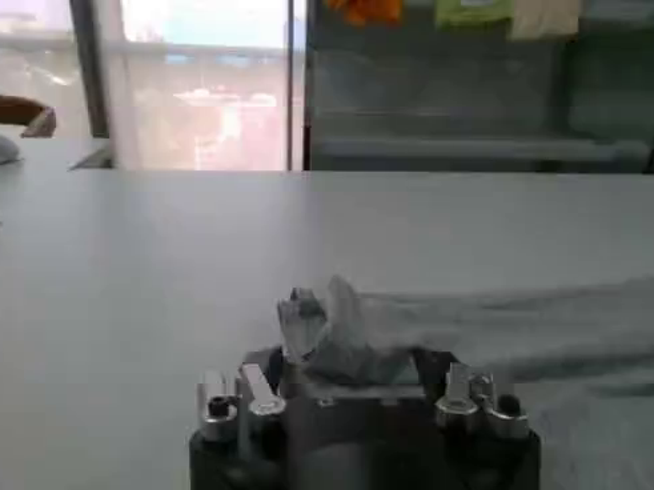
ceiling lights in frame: 0
